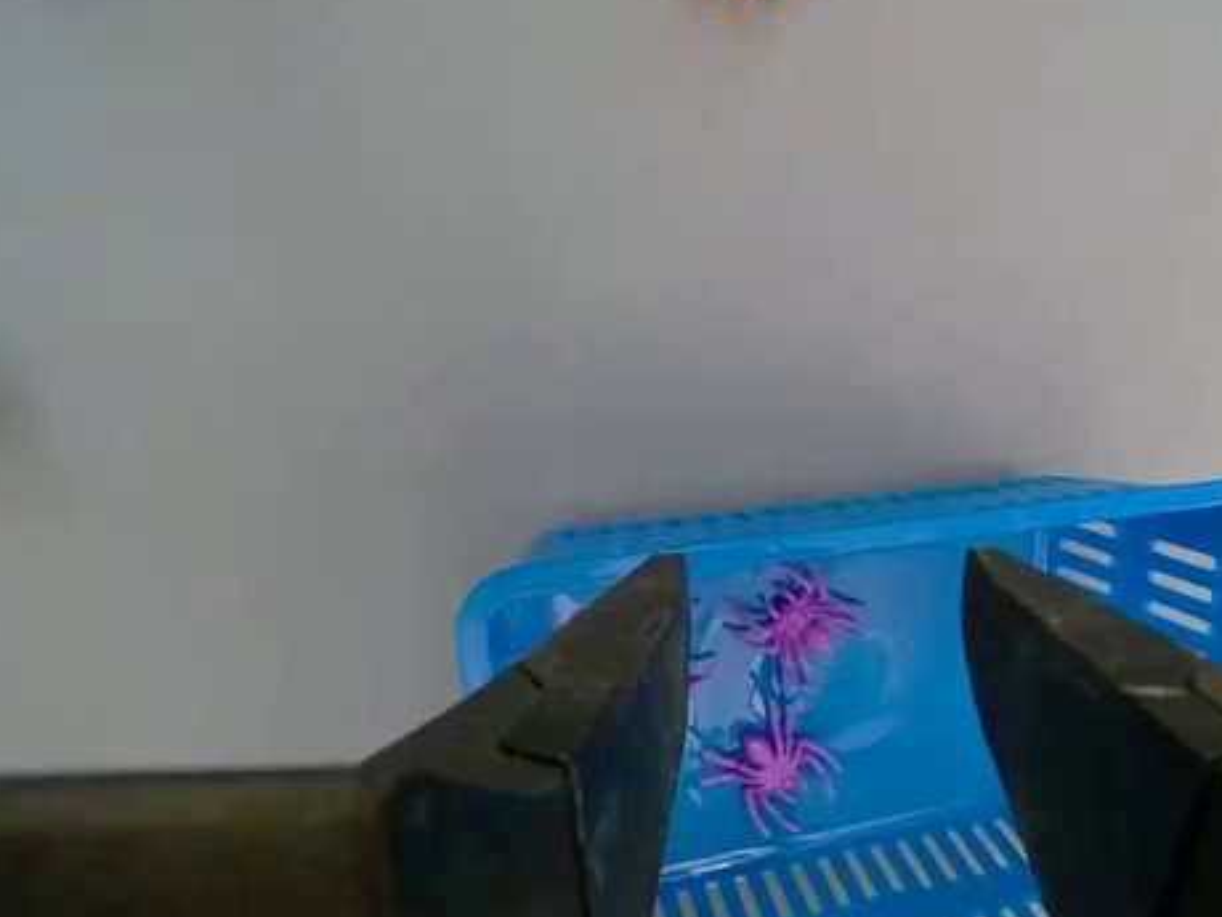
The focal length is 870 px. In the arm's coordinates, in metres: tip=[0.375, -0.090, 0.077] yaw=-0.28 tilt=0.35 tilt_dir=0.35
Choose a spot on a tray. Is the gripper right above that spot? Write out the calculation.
Tray: at (1170, 554)
Where the gripper would land: (762, 554)
Offset right in the image ≈ 0.101 m
Offset up in the image ≈ -0.014 m
Image right, in the arm's axes = (cos(yaw), sin(yaw)) = (cos(-0.28), sin(-0.28)) = (0.961, -0.276)
Image up, in the arm's axes = (-sin(yaw), cos(yaw)) = (0.276, 0.961)
Move = offset right × image right + offset up × image up = 0.101 × (0.961, -0.276) + (-0.014) × (0.276, 0.961) = (0.093, -0.041) m
Target = tip + move = (0.375, -0.090) + (0.093, -0.041) = (0.468, -0.131) m
Length of the move = √(0.093² + (-0.041)²) = 0.102 m
Lined up (within 0.02 m)? 0.102 ≥ 0.02, so no
